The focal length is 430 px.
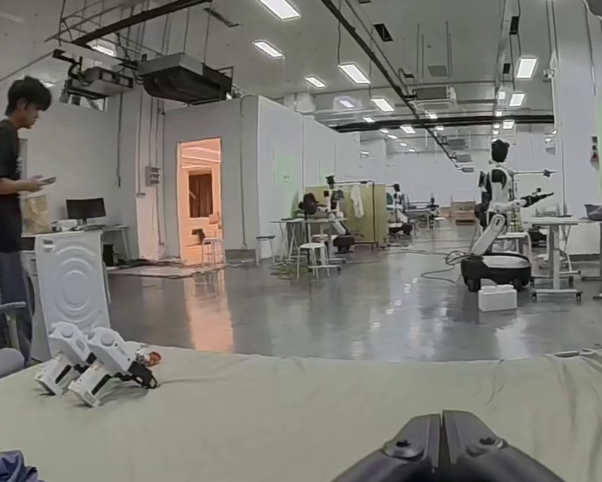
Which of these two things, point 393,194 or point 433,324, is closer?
point 433,324

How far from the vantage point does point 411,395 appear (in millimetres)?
932

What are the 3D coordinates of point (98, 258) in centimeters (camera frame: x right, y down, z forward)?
(-149.2, 12.8, 298.9)

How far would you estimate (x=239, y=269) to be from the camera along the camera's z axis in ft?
22.265

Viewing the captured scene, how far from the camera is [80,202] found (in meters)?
7.156

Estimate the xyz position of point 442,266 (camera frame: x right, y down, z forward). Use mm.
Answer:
(1882, 356, 5501)

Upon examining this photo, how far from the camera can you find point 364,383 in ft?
3.428

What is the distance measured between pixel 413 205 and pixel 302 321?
4.273m

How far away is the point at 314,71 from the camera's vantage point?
804.9 cm

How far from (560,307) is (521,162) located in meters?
4.163

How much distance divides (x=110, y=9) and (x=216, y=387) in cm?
831.5

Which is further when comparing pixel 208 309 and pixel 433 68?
pixel 433 68

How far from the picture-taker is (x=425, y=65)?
7.598 m

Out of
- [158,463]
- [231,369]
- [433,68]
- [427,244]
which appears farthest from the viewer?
[433,68]

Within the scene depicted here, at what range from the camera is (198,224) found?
8.061 m

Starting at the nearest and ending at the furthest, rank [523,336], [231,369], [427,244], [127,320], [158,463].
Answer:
1. [158,463]
2. [231,369]
3. [523,336]
4. [127,320]
5. [427,244]

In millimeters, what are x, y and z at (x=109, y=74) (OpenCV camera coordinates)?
(-3703, -2878, 7230)

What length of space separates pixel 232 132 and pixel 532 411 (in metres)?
7.504

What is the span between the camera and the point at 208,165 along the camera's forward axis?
7949 mm

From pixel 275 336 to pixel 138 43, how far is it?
6.568m

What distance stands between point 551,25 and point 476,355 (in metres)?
5.533

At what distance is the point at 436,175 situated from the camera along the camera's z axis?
7111mm

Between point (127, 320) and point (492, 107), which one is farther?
point (492, 107)
